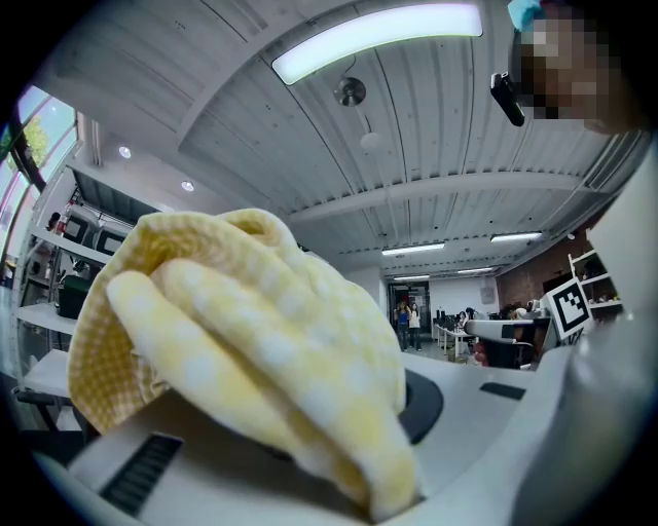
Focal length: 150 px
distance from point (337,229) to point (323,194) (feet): 3.4
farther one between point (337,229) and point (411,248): point (337,229)
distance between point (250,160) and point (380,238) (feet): 9.3
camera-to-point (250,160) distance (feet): 5.0
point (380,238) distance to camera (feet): 10.9
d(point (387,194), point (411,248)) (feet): 4.4
